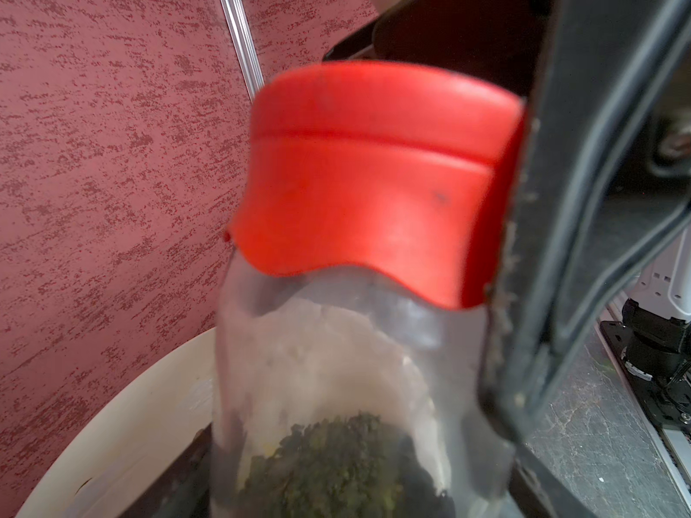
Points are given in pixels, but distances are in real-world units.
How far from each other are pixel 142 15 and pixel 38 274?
41.5 cm

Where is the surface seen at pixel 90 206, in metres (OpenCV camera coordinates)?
(-0.356, -0.070, 0.416)

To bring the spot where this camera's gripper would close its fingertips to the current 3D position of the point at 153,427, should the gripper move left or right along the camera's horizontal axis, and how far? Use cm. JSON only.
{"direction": "left", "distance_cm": 16.1}

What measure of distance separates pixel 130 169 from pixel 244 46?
0.43m

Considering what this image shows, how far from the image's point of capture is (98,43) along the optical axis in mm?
425

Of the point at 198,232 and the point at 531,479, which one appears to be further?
the point at 198,232

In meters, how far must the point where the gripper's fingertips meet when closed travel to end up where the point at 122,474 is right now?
0.22

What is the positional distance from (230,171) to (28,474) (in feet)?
1.80

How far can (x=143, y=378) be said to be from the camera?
25.5 centimetres

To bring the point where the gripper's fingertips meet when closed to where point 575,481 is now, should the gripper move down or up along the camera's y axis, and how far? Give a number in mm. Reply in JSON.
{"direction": "down", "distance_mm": 222}

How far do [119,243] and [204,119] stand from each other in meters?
0.30

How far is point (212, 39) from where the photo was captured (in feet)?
2.07

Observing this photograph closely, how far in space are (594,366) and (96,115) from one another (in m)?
0.87

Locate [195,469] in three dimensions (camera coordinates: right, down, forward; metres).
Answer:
(-0.035, 0.046, 0.069)

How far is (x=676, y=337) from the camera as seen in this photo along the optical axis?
37.3 centimetres

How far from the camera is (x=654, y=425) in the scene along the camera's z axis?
409mm

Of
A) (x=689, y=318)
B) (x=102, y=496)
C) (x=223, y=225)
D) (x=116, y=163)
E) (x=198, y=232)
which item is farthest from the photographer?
(x=223, y=225)

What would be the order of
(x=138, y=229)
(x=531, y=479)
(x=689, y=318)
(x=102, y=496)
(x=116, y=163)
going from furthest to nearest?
(x=138, y=229) → (x=116, y=163) → (x=689, y=318) → (x=102, y=496) → (x=531, y=479)

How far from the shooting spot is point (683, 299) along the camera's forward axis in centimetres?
35.0

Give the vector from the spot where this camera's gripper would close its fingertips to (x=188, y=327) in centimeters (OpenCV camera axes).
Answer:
(-30.1, 7.3, 47.0)

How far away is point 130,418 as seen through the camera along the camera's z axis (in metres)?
0.24

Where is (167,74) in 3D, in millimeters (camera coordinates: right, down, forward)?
(-318, -311, 528)

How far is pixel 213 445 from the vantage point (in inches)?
2.96

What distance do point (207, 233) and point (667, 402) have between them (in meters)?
0.82

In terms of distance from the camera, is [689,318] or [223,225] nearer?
[689,318]

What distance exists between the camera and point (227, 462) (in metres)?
0.06

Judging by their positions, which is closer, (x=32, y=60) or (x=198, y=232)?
(x=32, y=60)
